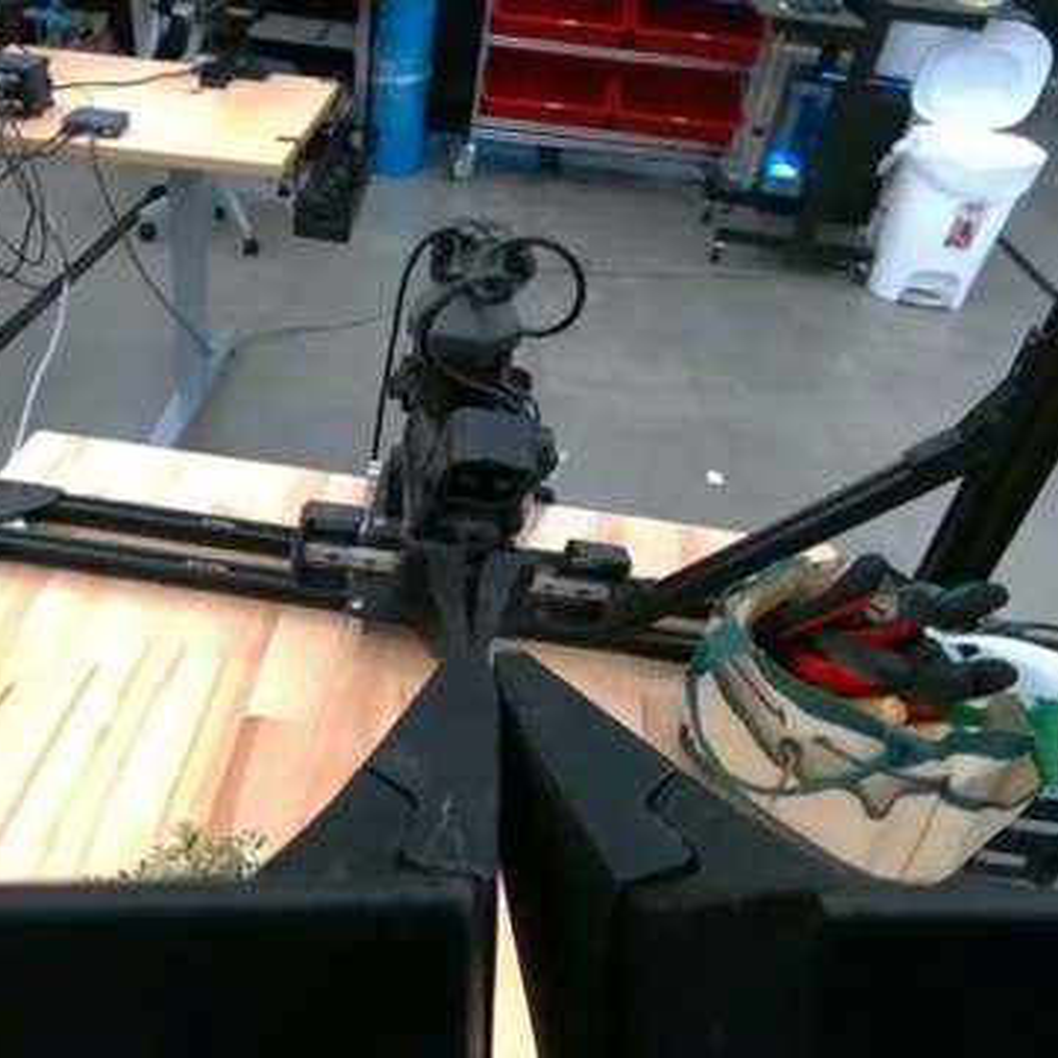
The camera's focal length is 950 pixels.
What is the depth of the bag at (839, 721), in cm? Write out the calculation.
True size ≈ 19.5 cm
Endpoints: (713, 621), (986, 839)
Size in the image = sqrt((986 - 713)^2 + (839 - 621)^2) = 349 px
Depth = focal length * true size / size in the image = 950 * 19.5 / 349 = 53.1 cm
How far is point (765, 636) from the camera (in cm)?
58.0
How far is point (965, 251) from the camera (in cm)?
349.9
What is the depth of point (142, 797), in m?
0.60
